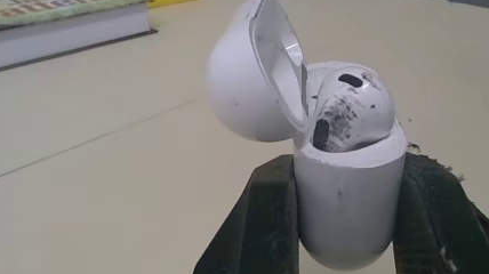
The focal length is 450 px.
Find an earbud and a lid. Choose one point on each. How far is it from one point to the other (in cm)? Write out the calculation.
Earbud: at (355, 109), depth ≈ 7.5 cm
Lid: at (256, 71), depth ≈ 7.1 cm
Gap across the image ≈ 1.7 cm
Depth gap = 7.5 - 7.1 = 0.4 cm
Straight-line distance = sqrt(gap across the image^2 + depth gap^2) = sqrt(1.7^2 + 0.4^2) = 1.7 cm
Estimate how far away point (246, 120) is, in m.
0.08
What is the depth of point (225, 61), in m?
0.07
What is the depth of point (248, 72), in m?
0.07
